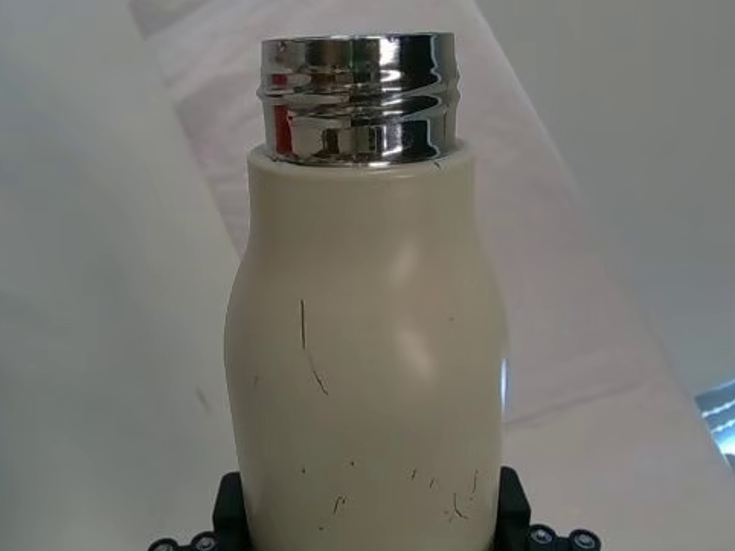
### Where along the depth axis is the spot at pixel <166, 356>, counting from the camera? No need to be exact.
The spot at pixel <166, 356> sits about 371 millimeters away.

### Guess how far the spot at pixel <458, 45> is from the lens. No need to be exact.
Looks like 599 millimeters.

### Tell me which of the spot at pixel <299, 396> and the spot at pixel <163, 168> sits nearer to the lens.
The spot at pixel <299, 396> is the nearer one.

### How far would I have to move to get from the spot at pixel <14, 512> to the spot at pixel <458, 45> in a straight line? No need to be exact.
They're about 541 millimeters apart.

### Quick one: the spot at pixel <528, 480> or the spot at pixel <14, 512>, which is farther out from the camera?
The more distant is the spot at pixel <528, 480>.

